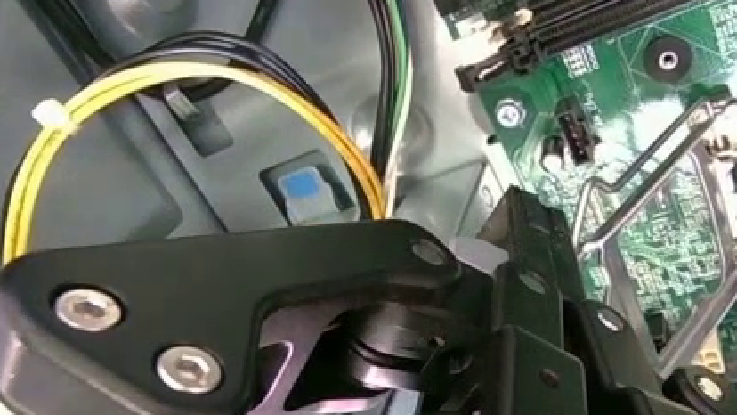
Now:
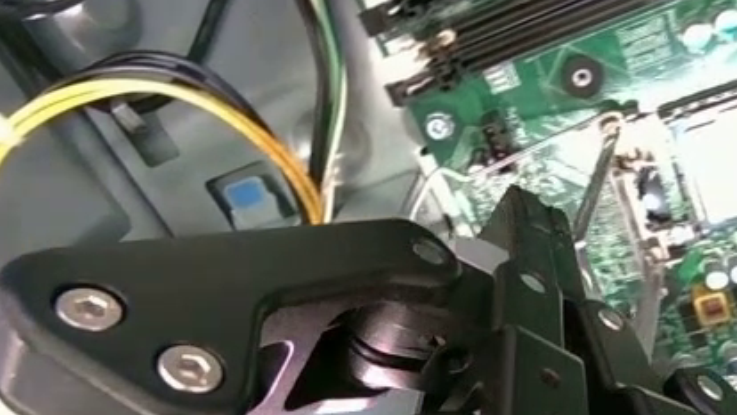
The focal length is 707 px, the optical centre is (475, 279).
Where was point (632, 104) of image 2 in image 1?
[723, 89]
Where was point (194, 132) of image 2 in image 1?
[250, 120]
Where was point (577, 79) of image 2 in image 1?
[663, 61]
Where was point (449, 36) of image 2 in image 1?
[526, 15]
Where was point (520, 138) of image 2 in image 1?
[597, 126]
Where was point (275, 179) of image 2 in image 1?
[332, 169]
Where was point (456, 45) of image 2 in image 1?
[533, 25]
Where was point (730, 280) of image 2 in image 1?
out of view
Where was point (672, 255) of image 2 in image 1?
out of view
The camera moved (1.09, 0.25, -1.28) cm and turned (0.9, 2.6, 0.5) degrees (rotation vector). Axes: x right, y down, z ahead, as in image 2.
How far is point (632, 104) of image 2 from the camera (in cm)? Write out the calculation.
In image 1: (723, 89)
Lens distortion: small
With the camera's turn undone = (723, 89) rotated by (-0.9, -2.6, -0.5) degrees = (685, 102)
Disparity in x = 685 - 632 = 53 px
Pixels from centre = 685 - 475 = 210 px
Depth = (focal length * move right - pixels from centre * move ahead) / disparity = (707 * 1.09 - 210 * (-1.28)) / 53 = (770.63 - (-268.8)) / 53 = 1039.43 / 53 = 19.6 cm
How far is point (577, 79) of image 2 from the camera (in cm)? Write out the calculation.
In image 1: (663, 61)
Lens distortion: small
With the camera's turn undone = (663, 61) rotated by (-0.9, -2.6, -0.5) degrees = (626, 74)
Disparity in x = 626 - 577 = 49 px
Pixels from centre = 626 - 475 = 151 px
Depth = (focal length * move right - pixels from centre * move ahead) / disparity = (707 * 1.09 - 151 * (-1.28)) / 49 = (770.63 - (-193.28)) / 49 = 963.91 / 49 = 19.7 cm
